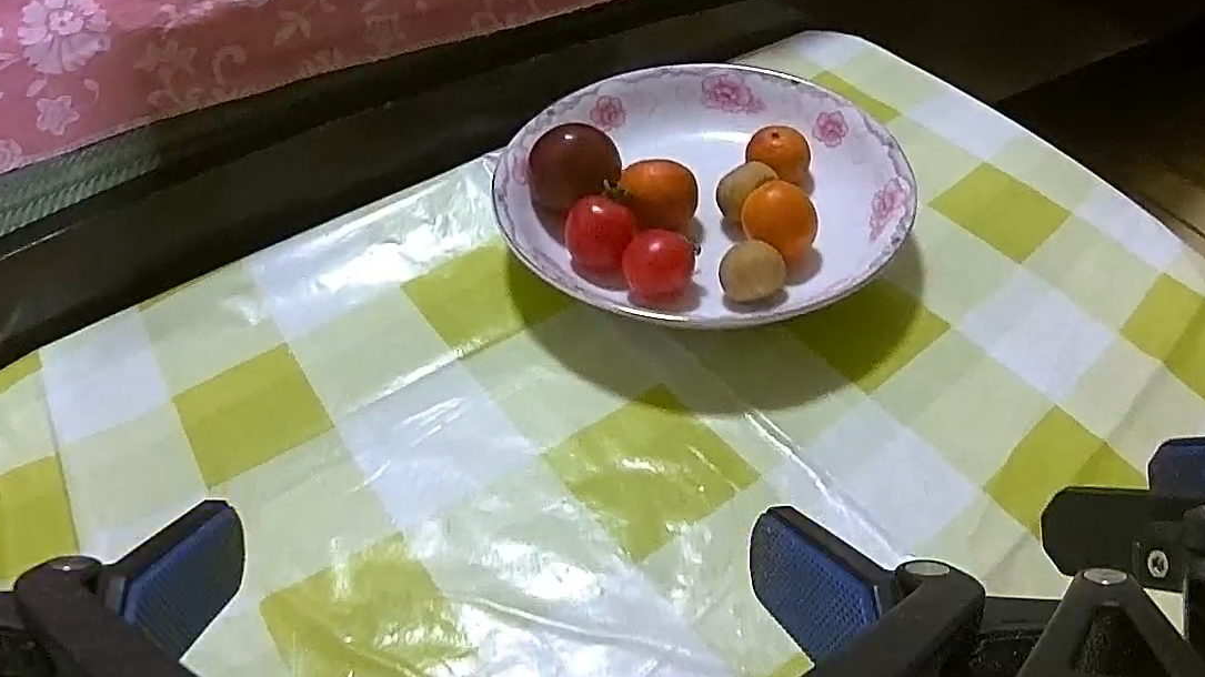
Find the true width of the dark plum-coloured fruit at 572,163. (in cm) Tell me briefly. That'd be about 4.1 centimeters.
